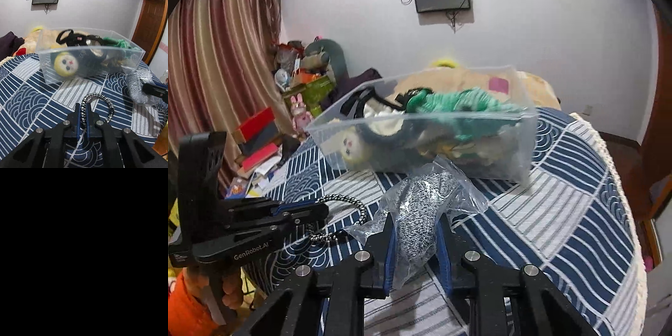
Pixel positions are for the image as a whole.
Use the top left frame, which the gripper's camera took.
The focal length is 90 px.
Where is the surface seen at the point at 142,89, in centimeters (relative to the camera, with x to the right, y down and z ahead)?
(10.3, 1.0, 13.0)

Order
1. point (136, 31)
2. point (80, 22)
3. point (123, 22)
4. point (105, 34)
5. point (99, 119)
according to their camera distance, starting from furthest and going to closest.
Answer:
point (136, 31) > point (123, 22) > point (80, 22) > point (105, 34) > point (99, 119)

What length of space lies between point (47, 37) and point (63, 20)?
1305 millimetres

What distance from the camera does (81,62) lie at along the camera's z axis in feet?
0.490

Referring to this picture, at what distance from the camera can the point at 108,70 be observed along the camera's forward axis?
0.196 metres

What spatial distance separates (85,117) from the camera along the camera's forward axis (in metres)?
0.113

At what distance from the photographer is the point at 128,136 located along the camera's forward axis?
0.055m

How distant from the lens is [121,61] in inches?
7.27

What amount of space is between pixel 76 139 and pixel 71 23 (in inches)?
62.86

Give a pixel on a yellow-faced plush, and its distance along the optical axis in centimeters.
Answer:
(65, 66), 14.4 centimeters

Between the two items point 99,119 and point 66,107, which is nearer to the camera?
point 99,119

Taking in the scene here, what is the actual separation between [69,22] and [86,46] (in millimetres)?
1469

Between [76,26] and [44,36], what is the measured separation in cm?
139.2

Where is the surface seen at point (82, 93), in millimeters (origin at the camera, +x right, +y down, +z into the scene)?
(-2, 17, 159)

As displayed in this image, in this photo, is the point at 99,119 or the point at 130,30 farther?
the point at 130,30

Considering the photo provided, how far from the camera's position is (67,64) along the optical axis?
0.143 meters

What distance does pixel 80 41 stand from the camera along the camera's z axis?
147 mm

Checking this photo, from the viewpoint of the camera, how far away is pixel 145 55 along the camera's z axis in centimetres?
158.7
